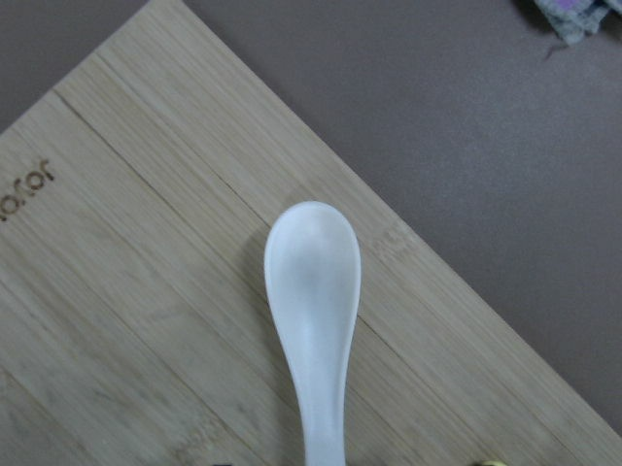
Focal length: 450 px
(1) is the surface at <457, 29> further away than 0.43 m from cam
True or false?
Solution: False.
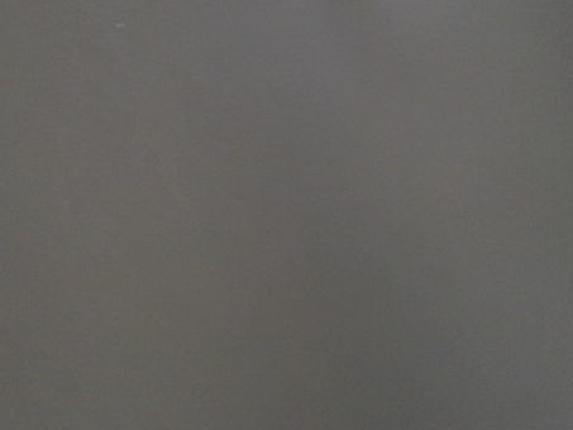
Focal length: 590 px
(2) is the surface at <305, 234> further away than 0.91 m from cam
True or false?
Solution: False.
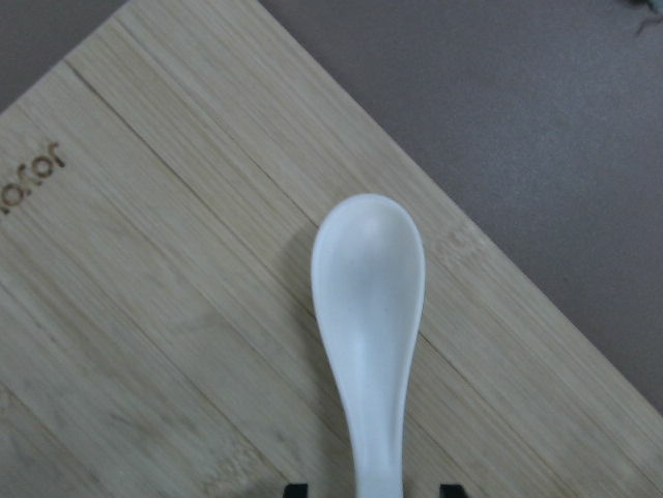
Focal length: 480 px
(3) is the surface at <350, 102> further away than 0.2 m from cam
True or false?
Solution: False.
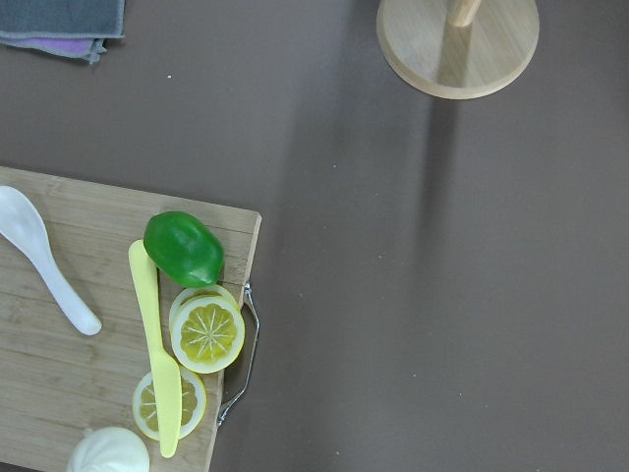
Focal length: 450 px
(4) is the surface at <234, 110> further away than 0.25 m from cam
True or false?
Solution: True.
